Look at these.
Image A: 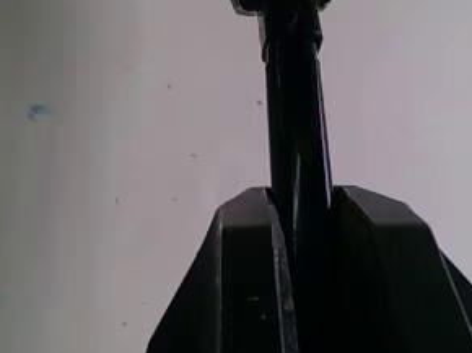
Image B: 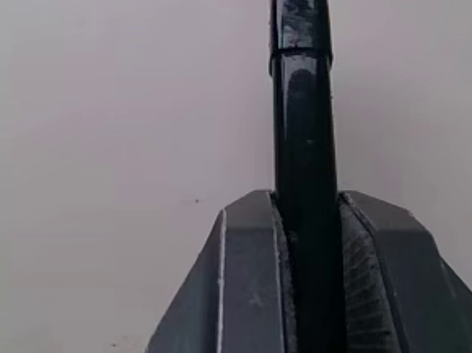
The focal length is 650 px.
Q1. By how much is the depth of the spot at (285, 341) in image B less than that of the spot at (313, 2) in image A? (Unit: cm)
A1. 4.4

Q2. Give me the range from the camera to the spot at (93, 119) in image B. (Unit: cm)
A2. 12.9

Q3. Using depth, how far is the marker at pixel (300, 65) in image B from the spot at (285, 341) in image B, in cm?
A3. 4.8

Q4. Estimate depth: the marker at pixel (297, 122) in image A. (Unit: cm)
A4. 9.6

